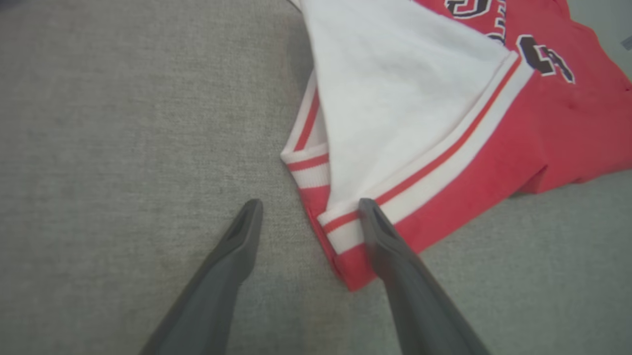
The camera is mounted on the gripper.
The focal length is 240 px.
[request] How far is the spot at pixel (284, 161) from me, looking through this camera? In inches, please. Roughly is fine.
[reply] About 4 inches.
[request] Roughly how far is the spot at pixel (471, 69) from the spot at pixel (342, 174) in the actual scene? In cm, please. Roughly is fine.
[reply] About 10 centimeters.
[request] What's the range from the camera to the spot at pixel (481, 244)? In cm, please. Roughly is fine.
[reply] About 12 centimeters.
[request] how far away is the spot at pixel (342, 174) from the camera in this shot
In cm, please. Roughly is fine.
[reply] About 10 centimeters.
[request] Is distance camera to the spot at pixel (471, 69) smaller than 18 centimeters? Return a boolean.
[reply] True
